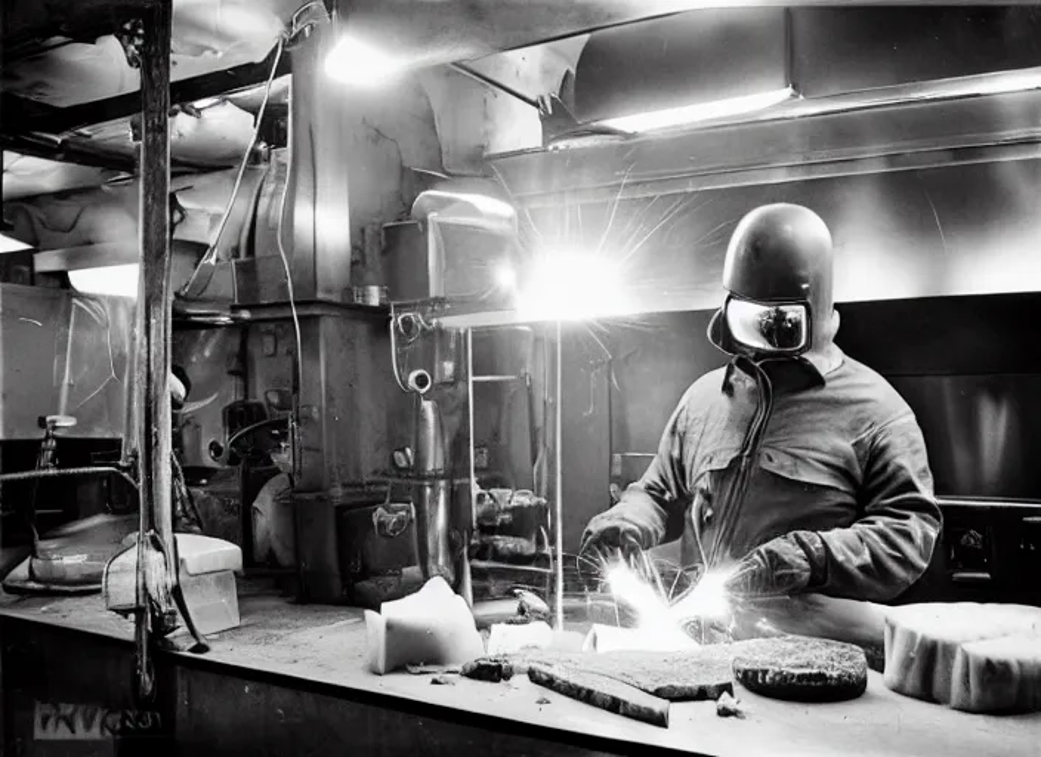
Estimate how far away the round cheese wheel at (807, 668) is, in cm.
254.3
